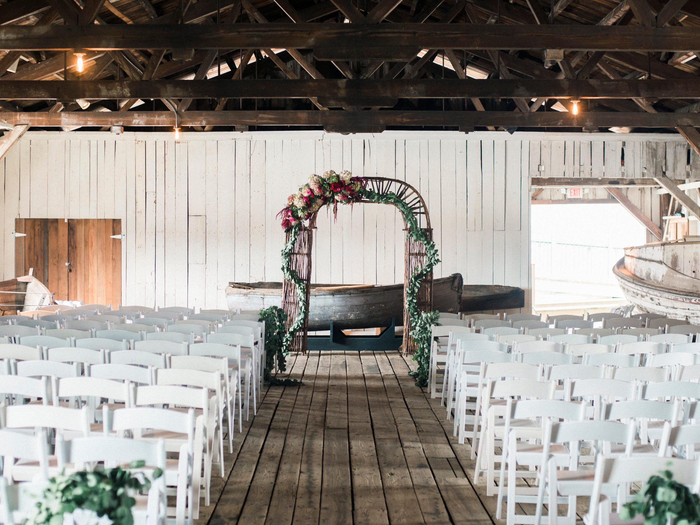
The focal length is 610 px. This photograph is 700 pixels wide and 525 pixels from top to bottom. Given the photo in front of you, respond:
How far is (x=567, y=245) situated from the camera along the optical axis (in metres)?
22.5

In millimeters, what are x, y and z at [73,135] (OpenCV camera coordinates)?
(-5974, -2749, 13297)

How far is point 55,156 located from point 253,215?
4497mm

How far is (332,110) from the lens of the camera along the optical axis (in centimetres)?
1091

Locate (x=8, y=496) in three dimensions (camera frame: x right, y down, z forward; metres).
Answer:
(-1.19, 0.82, 2.16)

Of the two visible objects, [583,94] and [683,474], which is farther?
[583,94]

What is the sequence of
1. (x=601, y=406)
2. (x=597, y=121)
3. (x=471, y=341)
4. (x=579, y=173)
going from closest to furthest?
(x=601, y=406), (x=471, y=341), (x=597, y=121), (x=579, y=173)

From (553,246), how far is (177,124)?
648 inches

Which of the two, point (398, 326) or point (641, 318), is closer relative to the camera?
point (641, 318)

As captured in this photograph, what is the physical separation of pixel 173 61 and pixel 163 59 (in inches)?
37.8

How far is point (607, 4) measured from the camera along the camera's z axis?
8590mm

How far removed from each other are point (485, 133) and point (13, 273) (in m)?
10.7

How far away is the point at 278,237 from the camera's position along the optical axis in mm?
13332

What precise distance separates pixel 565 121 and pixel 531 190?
7841 mm

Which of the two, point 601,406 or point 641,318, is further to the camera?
point 641,318

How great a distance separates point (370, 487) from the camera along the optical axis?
4.08 m

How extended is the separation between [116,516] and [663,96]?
8.39m

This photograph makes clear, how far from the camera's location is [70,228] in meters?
13.5

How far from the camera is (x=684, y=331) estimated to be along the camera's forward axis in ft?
22.9

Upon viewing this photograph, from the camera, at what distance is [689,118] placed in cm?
954

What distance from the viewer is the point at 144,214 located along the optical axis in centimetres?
1341

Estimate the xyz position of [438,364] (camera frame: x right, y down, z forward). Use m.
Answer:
(1.28, 1.47, 8.81)

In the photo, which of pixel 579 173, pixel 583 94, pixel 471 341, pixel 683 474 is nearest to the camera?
pixel 683 474
